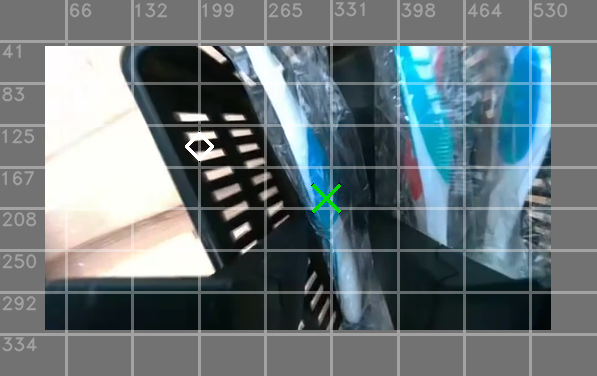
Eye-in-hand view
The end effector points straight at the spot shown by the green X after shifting 0.3 inches to the left and 0.8 inches up.
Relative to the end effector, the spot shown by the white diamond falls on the left.
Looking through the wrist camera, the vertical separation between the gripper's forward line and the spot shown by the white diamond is 1.3 inches up.
